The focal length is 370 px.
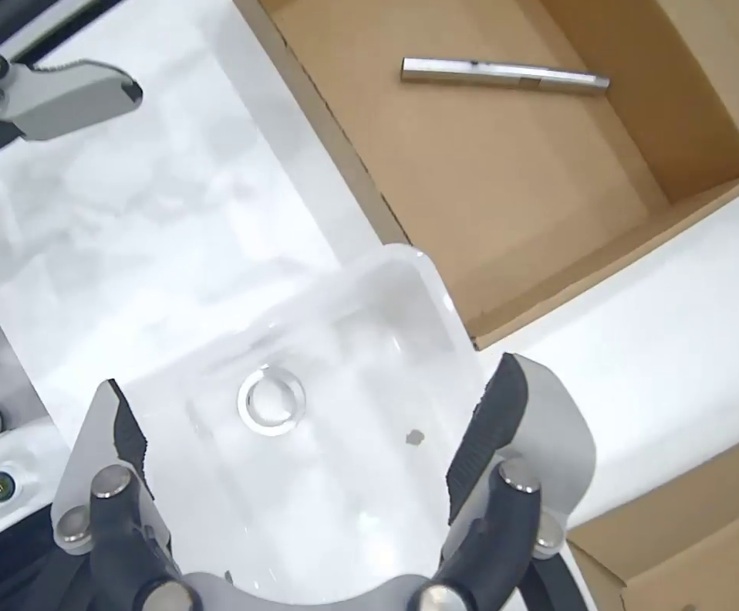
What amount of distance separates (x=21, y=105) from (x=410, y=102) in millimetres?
249

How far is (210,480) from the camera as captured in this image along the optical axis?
26.5 cm

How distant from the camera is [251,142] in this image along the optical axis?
285mm

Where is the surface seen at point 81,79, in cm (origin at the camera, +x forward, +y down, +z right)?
(12.6, -8.5, -10.7)

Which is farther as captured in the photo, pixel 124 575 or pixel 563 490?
pixel 563 490

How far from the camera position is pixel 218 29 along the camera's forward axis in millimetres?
288

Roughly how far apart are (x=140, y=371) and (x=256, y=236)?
0.454 ft

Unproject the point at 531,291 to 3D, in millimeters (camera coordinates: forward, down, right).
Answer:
(281, -8, 115)

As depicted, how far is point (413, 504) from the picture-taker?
0.279m

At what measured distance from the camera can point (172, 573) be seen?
57 millimetres

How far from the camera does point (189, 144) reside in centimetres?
27.9

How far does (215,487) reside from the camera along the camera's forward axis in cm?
26.5

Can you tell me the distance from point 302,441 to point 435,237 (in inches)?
7.30

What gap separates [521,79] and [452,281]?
159 mm

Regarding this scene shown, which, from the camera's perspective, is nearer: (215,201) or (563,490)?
(563,490)

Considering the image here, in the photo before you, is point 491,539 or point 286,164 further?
point 286,164

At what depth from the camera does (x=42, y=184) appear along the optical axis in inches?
10.27
